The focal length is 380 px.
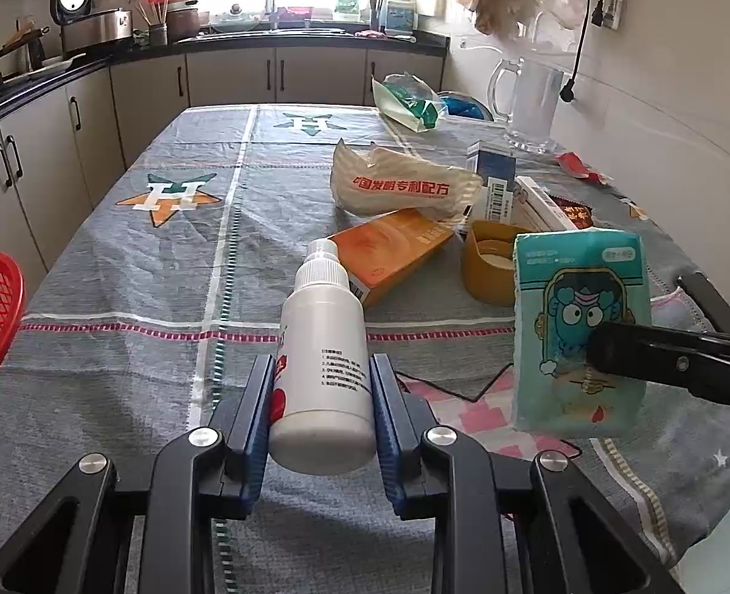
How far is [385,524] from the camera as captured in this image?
134 millimetres

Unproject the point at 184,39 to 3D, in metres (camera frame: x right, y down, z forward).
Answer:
(-0.792, -1.160, 1.243)

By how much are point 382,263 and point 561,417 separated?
14.4 centimetres

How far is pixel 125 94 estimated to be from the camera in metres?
1.16

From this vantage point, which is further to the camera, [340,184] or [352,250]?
[340,184]

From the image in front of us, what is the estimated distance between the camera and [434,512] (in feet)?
0.23

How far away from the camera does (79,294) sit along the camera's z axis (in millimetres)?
196

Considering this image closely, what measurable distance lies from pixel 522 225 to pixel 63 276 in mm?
372

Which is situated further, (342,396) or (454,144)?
(454,144)

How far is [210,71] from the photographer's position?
1.20 m

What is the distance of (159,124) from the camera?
1292 millimetres

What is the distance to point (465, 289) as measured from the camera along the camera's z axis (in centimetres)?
26.1

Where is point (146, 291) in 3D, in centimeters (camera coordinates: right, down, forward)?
(-14.0, -0.2, 21.2)

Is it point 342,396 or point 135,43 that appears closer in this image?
point 342,396

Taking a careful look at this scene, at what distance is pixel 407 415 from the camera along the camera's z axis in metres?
0.09

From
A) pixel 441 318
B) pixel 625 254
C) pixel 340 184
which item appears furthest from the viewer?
pixel 340 184

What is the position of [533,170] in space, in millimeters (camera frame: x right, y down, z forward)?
(247, -176, 479)

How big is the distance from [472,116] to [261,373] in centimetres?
107.4

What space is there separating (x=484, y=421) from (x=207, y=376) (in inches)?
5.68

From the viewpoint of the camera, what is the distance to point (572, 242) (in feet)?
0.41

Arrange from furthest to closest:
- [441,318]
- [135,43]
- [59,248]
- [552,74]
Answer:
[135,43], [59,248], [552,74], [441,318]

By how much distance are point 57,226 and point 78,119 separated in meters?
0.41

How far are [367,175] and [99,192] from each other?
4.659 feet
